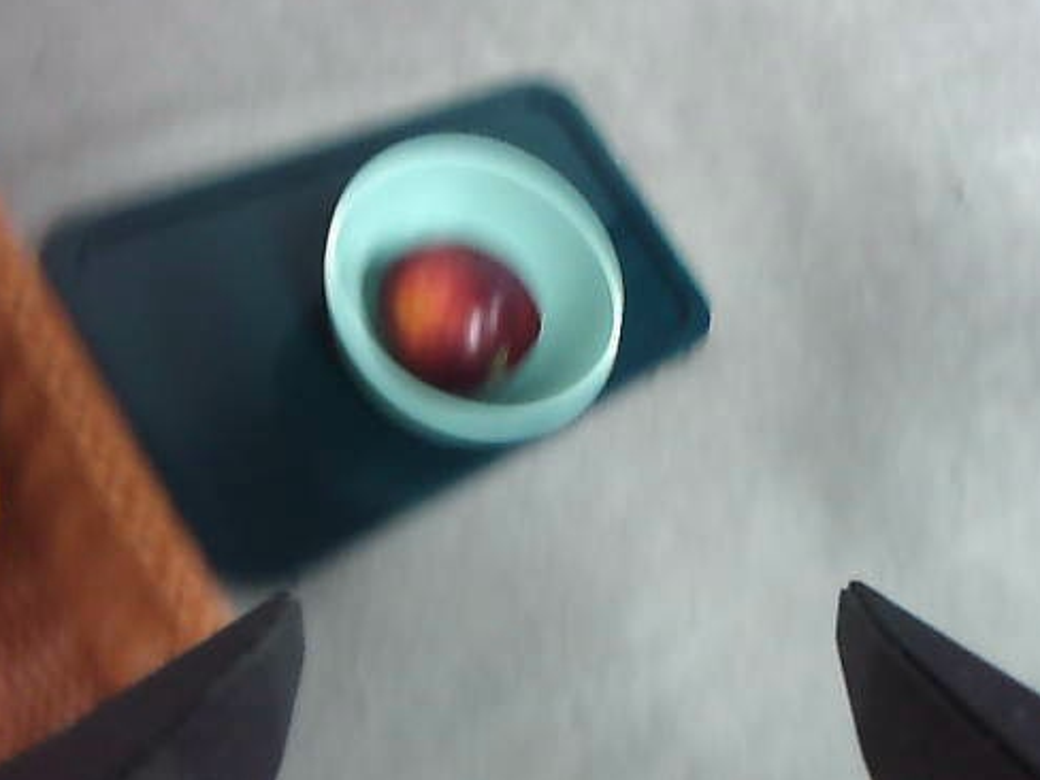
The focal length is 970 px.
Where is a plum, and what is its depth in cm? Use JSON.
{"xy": [457, 318], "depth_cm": 37.8}
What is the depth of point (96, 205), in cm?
39.0
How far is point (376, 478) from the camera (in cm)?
39.0
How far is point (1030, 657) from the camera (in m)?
0.494
